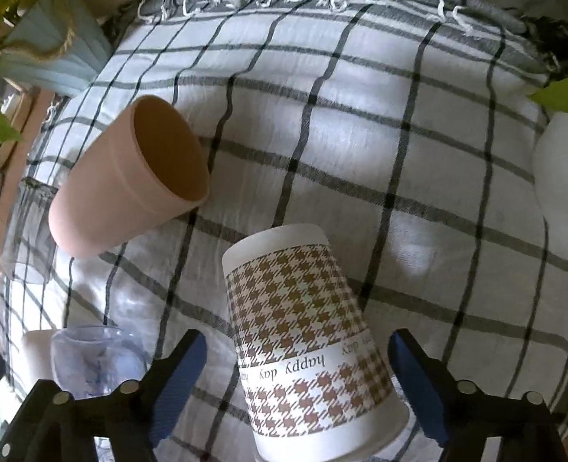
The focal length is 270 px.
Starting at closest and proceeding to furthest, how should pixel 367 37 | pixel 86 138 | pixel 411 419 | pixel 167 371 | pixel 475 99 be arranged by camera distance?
1. pixel 167 371
2. pixel 411 419
3. pixel 475 99
4. pixel 367 37
5. pixel 86 138

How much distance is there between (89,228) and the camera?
0.439 ft

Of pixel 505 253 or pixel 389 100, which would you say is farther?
pixel 389 100

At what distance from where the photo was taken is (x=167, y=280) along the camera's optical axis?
165 millimetres

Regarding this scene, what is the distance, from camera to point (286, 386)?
0.08 m

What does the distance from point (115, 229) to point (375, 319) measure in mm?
161

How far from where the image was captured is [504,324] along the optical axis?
11.5cm

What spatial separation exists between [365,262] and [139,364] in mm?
173

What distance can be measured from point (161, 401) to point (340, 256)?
0.11m

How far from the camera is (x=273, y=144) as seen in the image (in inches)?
6.55

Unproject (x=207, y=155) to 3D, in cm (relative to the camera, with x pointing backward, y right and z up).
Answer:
(-17.6, -5.3, 5.3)

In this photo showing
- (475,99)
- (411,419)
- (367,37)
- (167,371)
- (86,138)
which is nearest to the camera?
(167,371)

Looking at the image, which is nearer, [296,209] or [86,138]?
[296,209]

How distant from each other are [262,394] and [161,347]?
4.24 inches

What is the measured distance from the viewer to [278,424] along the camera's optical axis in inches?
2.98

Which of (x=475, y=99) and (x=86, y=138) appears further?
(x=86, y=138)

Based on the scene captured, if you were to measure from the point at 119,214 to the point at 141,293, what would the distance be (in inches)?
2.62

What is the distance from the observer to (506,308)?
11.7 centimetres

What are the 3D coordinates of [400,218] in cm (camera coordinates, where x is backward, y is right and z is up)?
(-14.2, 6.6, 0.8)

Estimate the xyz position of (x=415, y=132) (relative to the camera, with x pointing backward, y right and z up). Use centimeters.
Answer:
(-14.9, 8.3, 6.6)

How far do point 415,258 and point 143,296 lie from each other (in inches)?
6.99

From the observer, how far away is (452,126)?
0.476 feet

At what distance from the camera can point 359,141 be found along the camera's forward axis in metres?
0.16
